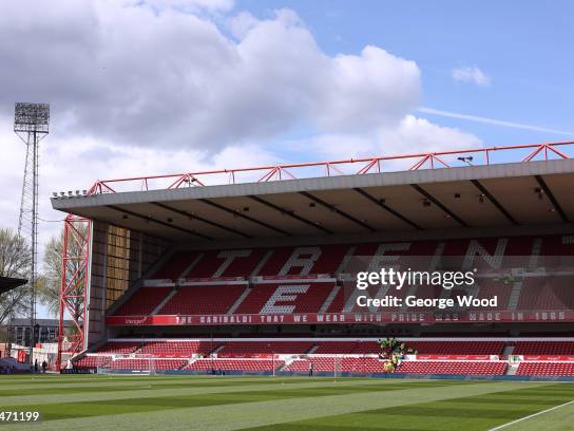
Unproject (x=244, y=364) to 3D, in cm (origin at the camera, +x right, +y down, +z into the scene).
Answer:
(-304, 1062, 5234)

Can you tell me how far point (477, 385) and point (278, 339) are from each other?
23597 mm

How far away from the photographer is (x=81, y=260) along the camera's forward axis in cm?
6504

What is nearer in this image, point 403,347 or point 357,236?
point 403,347

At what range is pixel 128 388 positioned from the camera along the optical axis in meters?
28.1

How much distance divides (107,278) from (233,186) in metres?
17.2

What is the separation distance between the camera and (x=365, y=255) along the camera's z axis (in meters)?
60.5

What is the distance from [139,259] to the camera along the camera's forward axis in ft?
214

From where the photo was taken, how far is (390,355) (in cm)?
4982

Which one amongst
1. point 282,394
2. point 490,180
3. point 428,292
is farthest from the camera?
point 428,292

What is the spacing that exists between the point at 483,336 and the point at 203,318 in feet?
69.0

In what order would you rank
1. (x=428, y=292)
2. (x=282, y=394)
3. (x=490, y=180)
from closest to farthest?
(x=282, y=394) → (x=490, y=180) → (x=428, y=292)

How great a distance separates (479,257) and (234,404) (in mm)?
39950

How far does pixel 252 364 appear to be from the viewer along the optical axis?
171 feet

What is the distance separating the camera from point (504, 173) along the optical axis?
43.3m

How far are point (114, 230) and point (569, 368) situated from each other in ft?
120

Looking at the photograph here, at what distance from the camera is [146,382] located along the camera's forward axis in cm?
3399

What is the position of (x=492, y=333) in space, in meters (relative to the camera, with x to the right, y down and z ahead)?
(14.62, 8.38, 52.46)

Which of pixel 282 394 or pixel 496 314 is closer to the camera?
pixel 282 394

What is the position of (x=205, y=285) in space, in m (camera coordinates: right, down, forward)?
(-6.96, 5.97, 62.65)

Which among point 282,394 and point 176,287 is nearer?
point 282,394

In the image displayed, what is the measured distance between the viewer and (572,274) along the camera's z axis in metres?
51.4

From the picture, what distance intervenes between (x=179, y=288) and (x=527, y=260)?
28.4m
